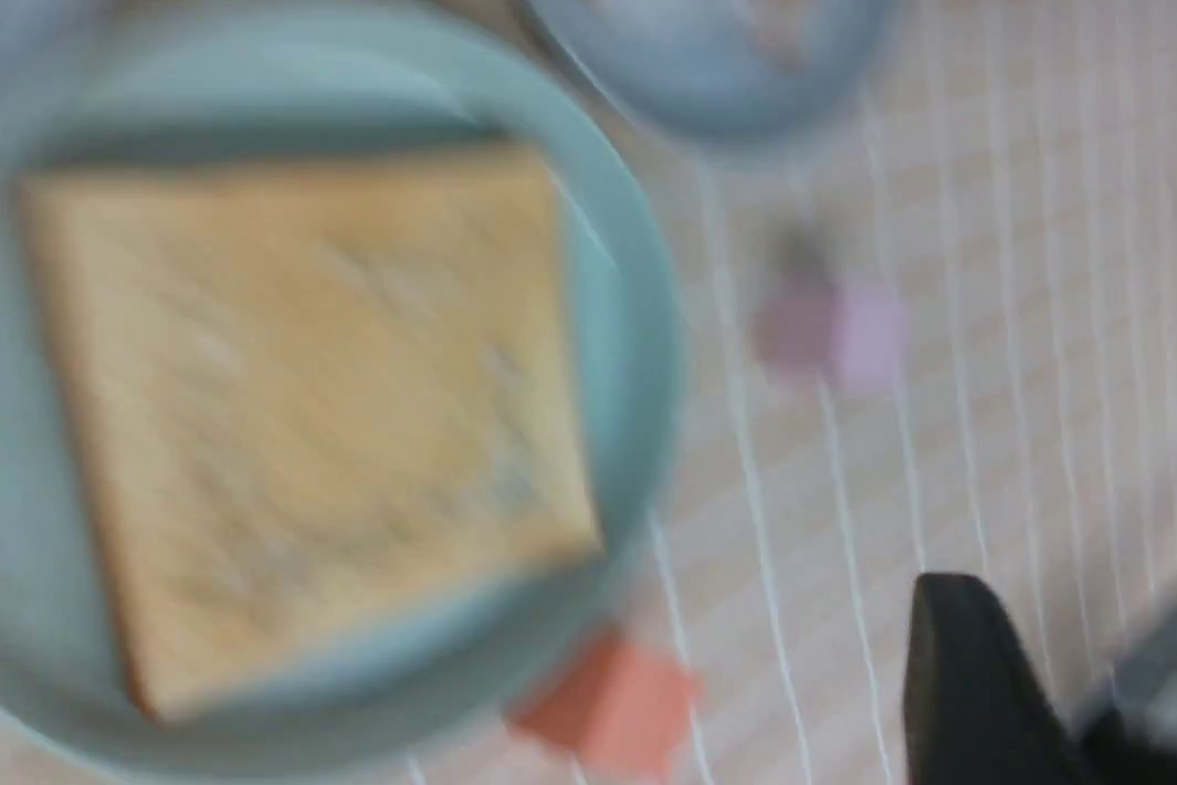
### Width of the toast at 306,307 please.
0.117 m

